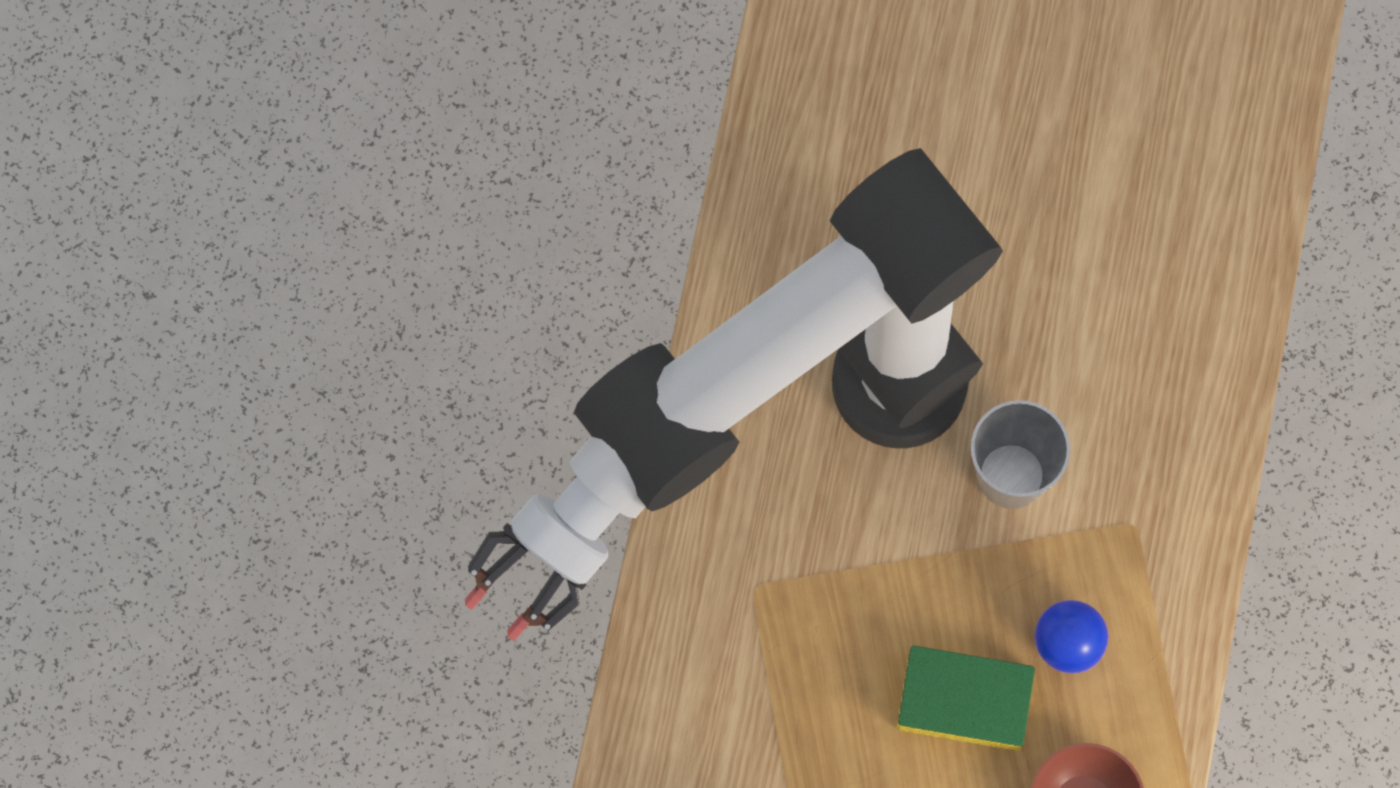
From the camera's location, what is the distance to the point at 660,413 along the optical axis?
306.6cm

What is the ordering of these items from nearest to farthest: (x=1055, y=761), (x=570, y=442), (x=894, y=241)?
1. (x=894, y=241)
2. (x=1055, y=761)
3. (x=570, y=442)

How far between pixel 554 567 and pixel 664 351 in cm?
20.4

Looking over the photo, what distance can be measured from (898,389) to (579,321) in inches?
34.92

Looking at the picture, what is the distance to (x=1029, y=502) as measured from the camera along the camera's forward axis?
3.398 m

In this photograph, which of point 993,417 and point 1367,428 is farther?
point 1367,428

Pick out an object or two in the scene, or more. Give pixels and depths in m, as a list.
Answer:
- ball (1071, 636): 3.327 m
- cup (1019, 452): 3.436 m

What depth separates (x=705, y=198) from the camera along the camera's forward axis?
3506mm

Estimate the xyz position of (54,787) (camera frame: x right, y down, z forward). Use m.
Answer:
(-0.698, 0.426, 3.994)

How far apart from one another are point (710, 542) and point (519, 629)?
31.9 cm

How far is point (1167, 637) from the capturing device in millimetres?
3395

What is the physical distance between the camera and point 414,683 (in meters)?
4.022

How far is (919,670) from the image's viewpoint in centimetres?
335.6

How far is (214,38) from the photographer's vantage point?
4.217m

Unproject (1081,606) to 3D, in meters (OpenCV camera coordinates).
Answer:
(0.345, 0.192, 3.344)

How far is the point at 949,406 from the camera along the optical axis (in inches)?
134.49

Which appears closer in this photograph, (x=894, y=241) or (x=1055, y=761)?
(x=894, y=241)

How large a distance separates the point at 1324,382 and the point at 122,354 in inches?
52.73
